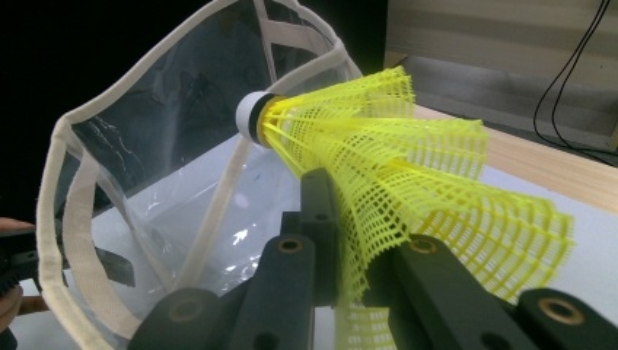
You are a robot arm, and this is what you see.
Operator: closest to cam between the surface at (x=88, y=255) and the surface at (x=26, y=130)?
Robot: the surface at (x=88, y=255)
Operator: How much more distant from the viewpoint is the surface at (x=591, y=67) than the surface at (x=228, y=225)? Round it. Say it as you would aloud.
Robot: seventy-four centimetres
Operator: Give the 3D distance separating the surface at (x=88, y=255) and the surface at (x=531, y=41). Round it. Say it as you would aloud.
Robot: one hundred fifty-one centimetres
Operator: What distance is the surface at (x=593, y=56) from the camera at? Round it. Say it as you would aloud.
Robot: one hundred eight centimetres
Operator: Is the camera closer to the surface at (x=531, y=41) than to the surface at (x=459, y=91)? Yes or no?
Robot: yes
